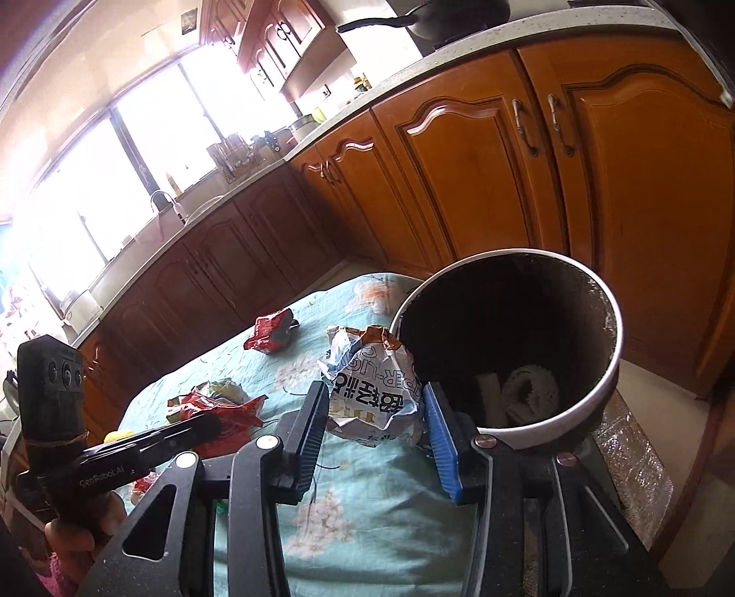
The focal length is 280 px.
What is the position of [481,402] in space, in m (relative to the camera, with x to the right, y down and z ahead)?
(0.136, 0.107, 0.325)

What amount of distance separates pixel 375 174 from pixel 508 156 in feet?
1.617

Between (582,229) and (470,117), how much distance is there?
314 mm

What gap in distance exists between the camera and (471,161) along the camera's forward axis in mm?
532

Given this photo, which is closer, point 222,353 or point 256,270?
point 222,353

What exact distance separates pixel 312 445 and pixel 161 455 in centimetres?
11.9

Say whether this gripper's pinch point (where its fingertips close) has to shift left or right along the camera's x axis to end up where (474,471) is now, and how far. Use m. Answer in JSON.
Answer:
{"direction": "right", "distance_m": 0.027}

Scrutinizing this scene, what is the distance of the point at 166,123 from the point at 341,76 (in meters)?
1.364

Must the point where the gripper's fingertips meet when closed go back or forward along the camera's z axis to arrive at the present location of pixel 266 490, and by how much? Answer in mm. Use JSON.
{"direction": "back", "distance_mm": 75}

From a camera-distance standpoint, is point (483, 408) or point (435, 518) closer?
point (435, 518)

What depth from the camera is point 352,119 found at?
0.710 meters

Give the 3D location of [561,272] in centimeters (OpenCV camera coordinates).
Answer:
(18.6, -4.3, 23.2)

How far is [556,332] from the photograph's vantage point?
0.273 m

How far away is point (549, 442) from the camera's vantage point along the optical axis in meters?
0.147

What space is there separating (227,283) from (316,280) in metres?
0.524

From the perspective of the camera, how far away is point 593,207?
374 millimetres

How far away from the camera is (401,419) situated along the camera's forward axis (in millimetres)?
108

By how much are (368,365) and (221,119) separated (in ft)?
7.581

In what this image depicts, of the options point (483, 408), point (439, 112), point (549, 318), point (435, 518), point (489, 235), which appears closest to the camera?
point (435, 518)

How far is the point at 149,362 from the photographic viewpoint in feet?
4.311

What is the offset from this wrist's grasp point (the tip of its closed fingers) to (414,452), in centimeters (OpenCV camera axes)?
(3.1, 7.0, 7.2)

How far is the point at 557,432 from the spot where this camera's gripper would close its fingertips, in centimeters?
12.3

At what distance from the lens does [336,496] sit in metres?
0.190

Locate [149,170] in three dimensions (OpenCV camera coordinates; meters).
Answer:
(-1.639, -1.071, 1.389)

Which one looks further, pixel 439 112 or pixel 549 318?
pixel 439 112

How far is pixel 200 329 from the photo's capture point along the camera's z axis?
1.419 m

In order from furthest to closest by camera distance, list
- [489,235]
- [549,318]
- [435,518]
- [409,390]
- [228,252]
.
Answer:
[228,252]
[489,235]
[549,318]
[435,518]
[409,390]
